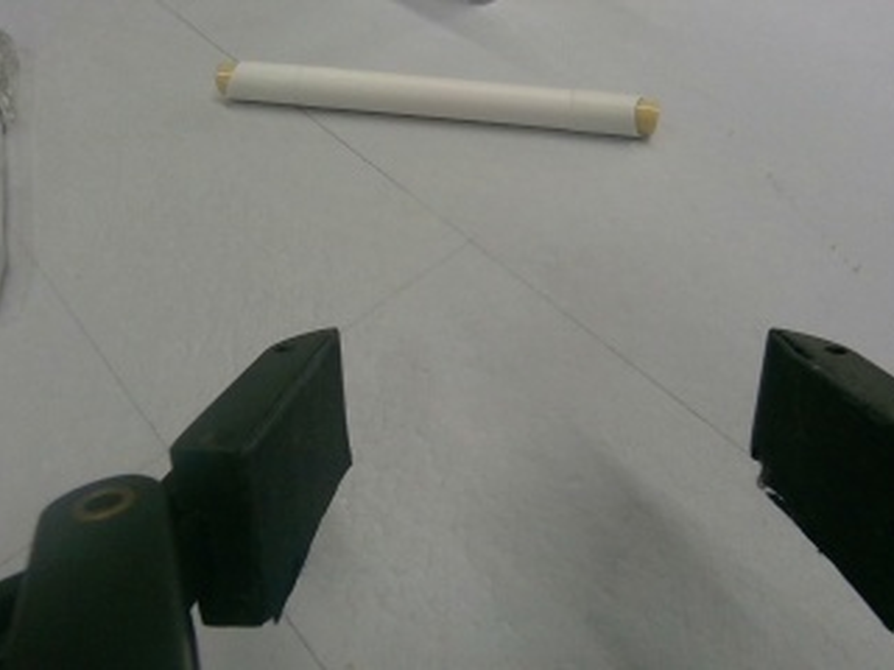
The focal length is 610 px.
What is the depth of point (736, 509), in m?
0.13
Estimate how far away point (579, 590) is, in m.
0.12
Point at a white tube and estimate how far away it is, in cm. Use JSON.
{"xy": [599, 113], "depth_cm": 19.3}
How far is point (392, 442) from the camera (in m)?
0.14
